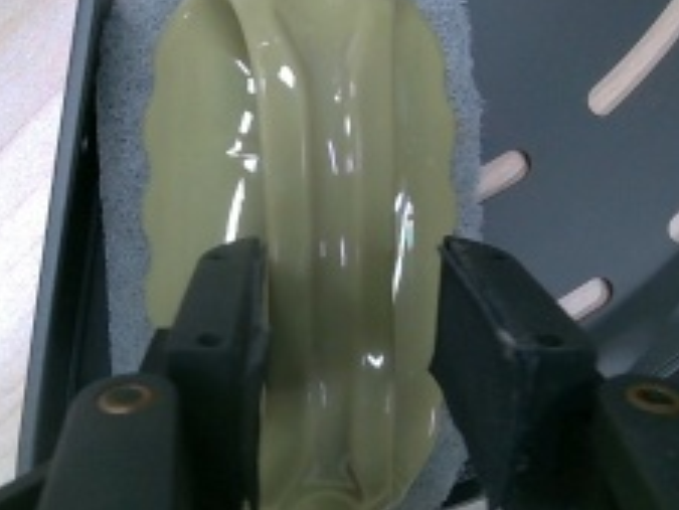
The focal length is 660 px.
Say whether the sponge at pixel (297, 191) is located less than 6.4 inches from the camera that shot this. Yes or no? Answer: yes
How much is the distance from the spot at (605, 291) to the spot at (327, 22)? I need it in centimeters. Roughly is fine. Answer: 12 centimeters
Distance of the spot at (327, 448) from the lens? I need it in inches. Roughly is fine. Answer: 4 inches
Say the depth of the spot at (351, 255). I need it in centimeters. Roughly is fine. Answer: 10 centimeters
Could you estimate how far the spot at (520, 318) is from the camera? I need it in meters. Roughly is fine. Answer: 0.08 meters
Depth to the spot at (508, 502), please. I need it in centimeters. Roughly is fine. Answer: 8 centimeters
